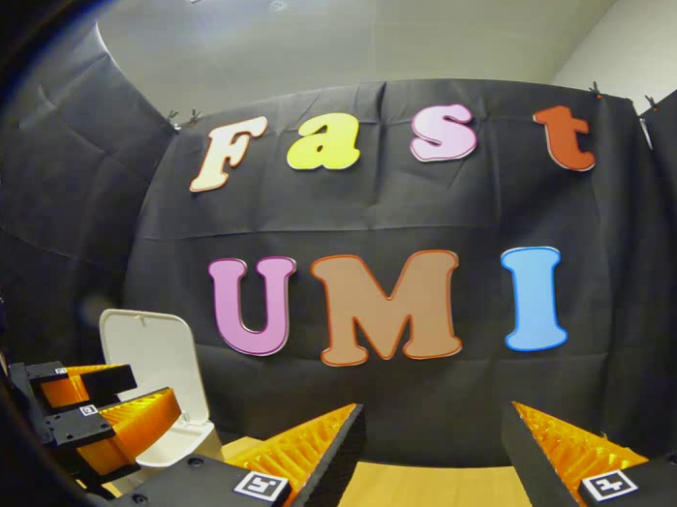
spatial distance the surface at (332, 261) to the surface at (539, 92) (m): 0.906
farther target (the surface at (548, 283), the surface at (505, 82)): surface at (505, 82)
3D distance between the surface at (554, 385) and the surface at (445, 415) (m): 0.288
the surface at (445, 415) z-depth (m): 0.652
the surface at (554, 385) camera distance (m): 0.572
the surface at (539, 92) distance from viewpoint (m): 0.784
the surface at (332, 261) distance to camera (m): 0.836
